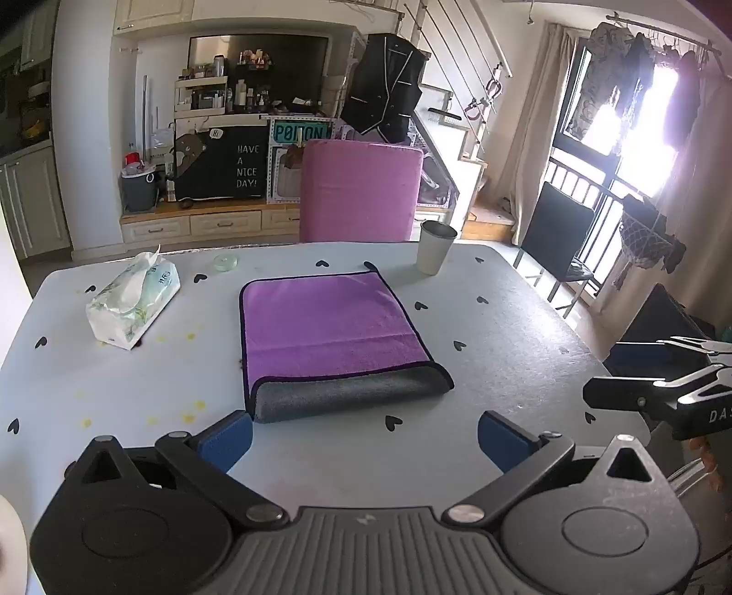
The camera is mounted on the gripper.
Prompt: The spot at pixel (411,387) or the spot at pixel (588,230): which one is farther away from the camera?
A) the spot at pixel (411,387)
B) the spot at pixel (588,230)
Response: B

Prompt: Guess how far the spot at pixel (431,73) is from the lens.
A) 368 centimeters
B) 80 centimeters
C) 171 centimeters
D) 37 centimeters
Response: C

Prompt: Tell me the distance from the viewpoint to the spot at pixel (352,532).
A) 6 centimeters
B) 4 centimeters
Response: A

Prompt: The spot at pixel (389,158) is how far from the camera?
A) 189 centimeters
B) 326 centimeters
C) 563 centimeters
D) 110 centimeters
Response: A

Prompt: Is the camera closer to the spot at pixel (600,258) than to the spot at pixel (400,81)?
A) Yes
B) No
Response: B

